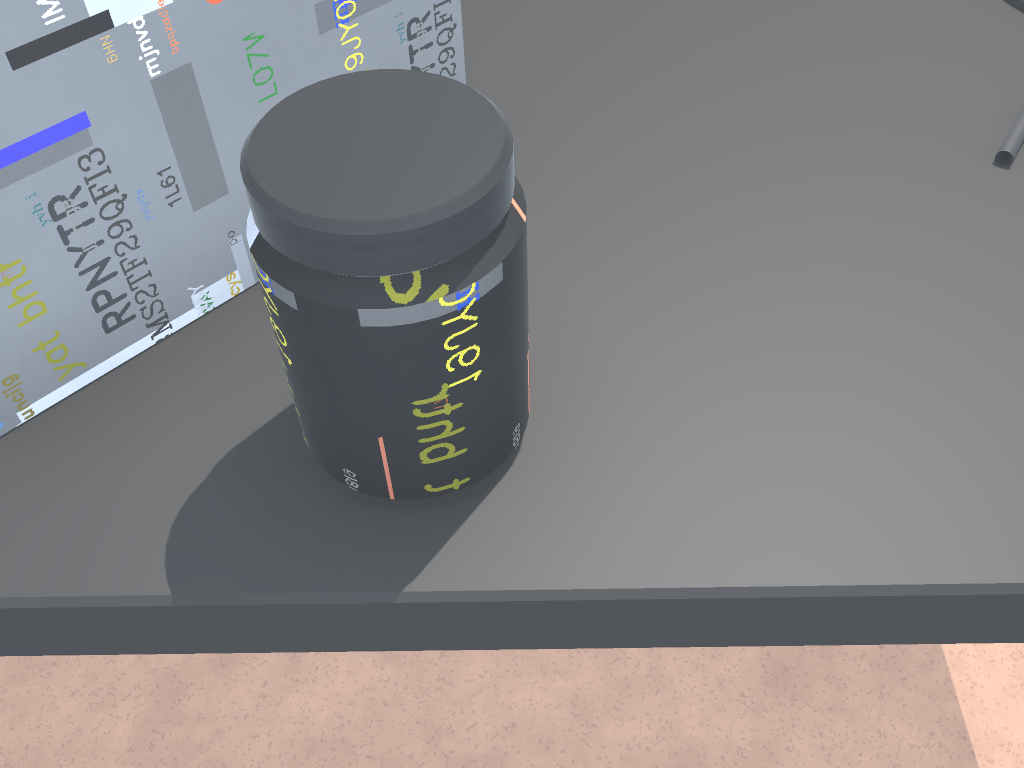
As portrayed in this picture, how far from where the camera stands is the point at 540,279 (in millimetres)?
328

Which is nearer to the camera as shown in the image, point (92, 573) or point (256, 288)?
point (92, 573)

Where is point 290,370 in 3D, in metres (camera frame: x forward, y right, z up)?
(0.247, -0.054, 0.003)

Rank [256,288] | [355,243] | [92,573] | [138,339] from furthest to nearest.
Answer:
[256,288]
[138,339]
[92,573]
[355,243]

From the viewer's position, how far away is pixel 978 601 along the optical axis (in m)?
0.25

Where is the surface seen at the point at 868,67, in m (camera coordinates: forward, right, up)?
(0.405, 0.142, 0.126)

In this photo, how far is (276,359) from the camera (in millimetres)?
307

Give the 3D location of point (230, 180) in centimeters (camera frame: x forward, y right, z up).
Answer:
(29.9, -8.3, 6.0)

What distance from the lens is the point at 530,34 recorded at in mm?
428

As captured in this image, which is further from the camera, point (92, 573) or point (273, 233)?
point (92, 573)

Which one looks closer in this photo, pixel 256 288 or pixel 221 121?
pixel 221 121

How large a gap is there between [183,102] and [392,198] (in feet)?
0.33

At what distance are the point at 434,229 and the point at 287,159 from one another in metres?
0.04

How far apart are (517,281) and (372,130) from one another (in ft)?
0.15

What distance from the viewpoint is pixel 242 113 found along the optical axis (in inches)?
11.40

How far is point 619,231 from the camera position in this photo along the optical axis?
1.124ft

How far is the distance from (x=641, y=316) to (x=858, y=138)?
12.6 centimetres

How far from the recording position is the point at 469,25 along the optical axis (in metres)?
0.43

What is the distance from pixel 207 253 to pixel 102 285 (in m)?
0.03

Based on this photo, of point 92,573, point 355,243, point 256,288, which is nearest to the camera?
point 355,243

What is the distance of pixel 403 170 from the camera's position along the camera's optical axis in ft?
0.69

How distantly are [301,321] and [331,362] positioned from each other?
0.01m

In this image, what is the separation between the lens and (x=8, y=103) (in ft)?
0.79
